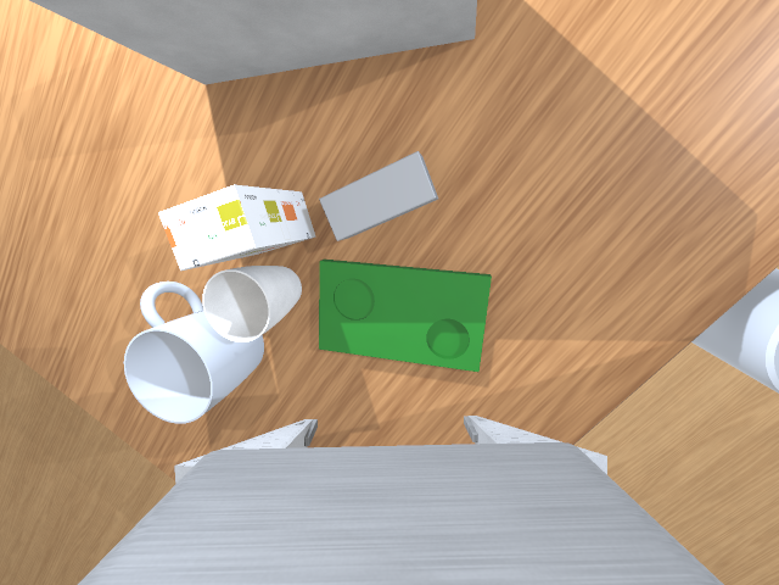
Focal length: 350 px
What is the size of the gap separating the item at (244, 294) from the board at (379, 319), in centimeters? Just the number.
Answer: 1.9
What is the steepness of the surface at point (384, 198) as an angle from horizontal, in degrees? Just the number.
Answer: 0
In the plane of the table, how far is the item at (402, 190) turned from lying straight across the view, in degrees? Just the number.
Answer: 23
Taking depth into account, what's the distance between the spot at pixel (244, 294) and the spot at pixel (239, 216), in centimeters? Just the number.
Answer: 11.1
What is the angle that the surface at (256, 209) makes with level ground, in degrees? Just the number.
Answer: 90
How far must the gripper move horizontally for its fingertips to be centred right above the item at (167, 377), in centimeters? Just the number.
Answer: 20.0
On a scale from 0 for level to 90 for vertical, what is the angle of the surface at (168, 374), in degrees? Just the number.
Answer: 88
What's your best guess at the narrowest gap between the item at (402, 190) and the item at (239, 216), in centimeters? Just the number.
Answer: 2.5
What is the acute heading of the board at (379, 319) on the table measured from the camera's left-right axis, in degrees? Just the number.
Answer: 3
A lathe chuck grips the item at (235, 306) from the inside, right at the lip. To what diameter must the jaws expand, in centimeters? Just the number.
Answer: 5.4
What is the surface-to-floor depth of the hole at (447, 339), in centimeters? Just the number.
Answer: 0.7
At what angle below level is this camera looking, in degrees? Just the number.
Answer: 72
